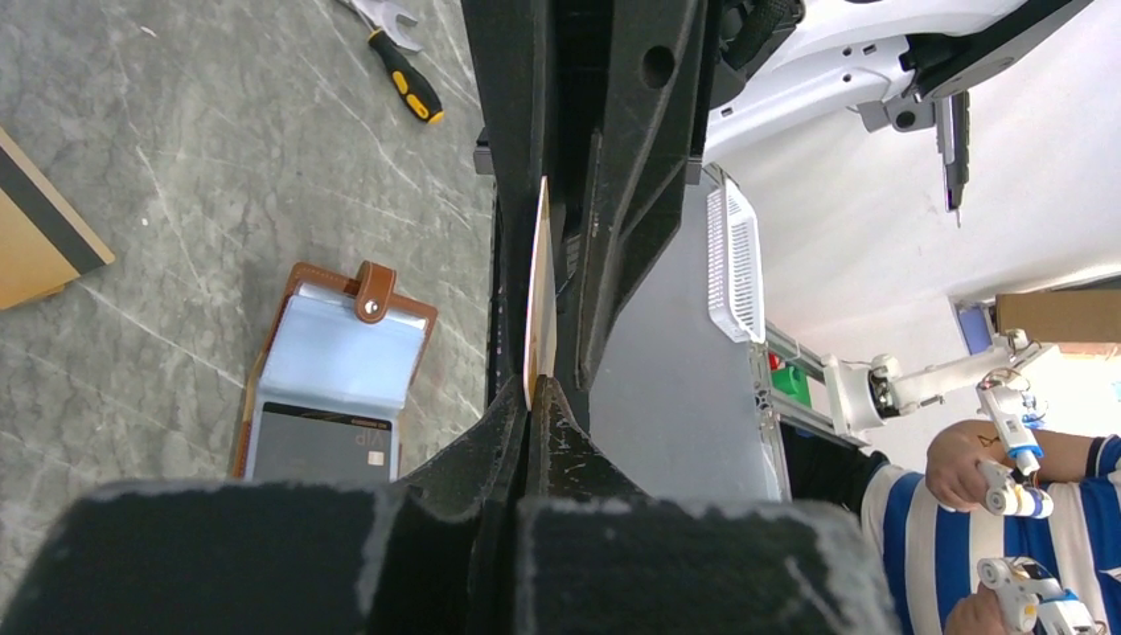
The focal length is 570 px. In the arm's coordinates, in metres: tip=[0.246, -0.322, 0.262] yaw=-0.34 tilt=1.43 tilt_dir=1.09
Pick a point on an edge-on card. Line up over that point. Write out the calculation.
Edge-on card: at (537, 298)
Going straight down, the gripper lands at: (224, 504)
Offset right in the image ≈ -0.013 m (as if seen from straight overhead; perspective puts the point's pixel right of the landing spot)
Offset up in the image ≈ 0.017 m
Image right, in the arm's axes = (cos(yaw), sin(yaw)) = (cos(-0.34), sin(-0.34)) = (0.943, -0.333)
Image up, in the arm's axes = (-sin(yaw), cos(yaw)) = (0.333, 0.943)
Move = offset right × image right + offset up × image up = -0.013 × (0.943, -0.333) + 0.017 × (0.333, 0.943) = (-0.007, 0.020) m
Goal = tip + move = (0.246, -0.322) + (-0.007, 0.020) = (0.239, -0.302) m
Length of the move = √((-0.007)² + 0.020²) = 0.021 m
Lined up before moving (within 0.02 m)? 0.021 ≥ 0.02, so no
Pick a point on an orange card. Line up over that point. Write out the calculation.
Orange card: at (40, 245)
Going straight down, the gripper lands at: (224, 504)
Offset right in the image ≈ -0.117 m
Offset up in the image ≈ 0.105 m
Image right, in the arm's axes = (cos(yaw), sin(yaw)) = (cos(-0.34), sin(-0.34)) = (0.943, -0.333)
Image up, in the arm's axes = (-sin(yaw), cos(yaw)) = (0.333, 0.943)
Move = offset right × image right + offset up × image up = -0.117 × (0.943, -0.333) + 0.105 × (0.333, 0.943) = (-0.075, 0.138) m
Goal = tip + move = (0.246, -0.322) + (-0.075, 0.138) = (0.171, -0.184) m
Length of the move = √((-0.075)² + 0.138²) = 0.157 m
Lined up before moving (within 0.02 m)? 0.157 ≥ 0.02, so no
